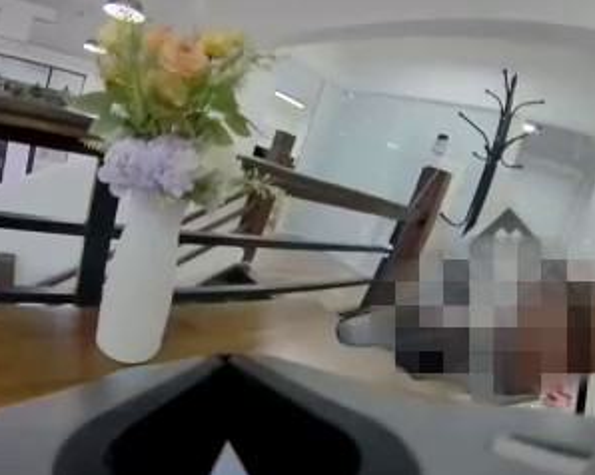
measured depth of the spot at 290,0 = 2.3 metres.
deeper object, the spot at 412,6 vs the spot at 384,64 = The spot at 384,64.
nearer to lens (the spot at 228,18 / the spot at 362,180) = The spot at 228,18.
